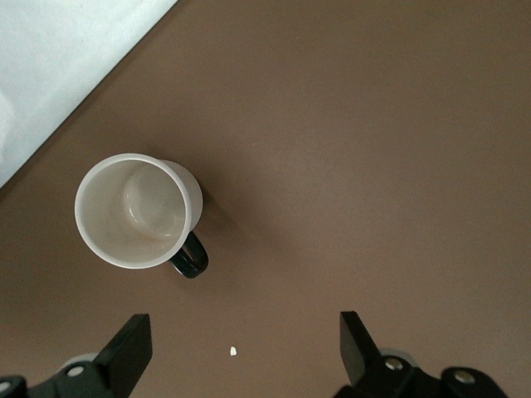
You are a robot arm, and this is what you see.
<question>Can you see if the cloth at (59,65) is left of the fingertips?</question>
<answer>yep</answer>
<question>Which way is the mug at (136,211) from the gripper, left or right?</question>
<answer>left</answer>
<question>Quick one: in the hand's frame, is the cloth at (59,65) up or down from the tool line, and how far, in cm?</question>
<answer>up: 17.8 cm</answer>
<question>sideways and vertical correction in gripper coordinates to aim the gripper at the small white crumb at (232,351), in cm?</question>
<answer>left: 2.7 cm, then down: 13.5 cm</answer>
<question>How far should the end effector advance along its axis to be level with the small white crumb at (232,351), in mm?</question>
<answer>186 mm</answer>
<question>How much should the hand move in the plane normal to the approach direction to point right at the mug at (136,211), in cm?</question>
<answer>left: 13.0 cm, then up: 2.6 cm</answer>
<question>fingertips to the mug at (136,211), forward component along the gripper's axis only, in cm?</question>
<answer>18.9 cm</answer>
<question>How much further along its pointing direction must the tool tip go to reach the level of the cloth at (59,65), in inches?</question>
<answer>7.4 in</answer>
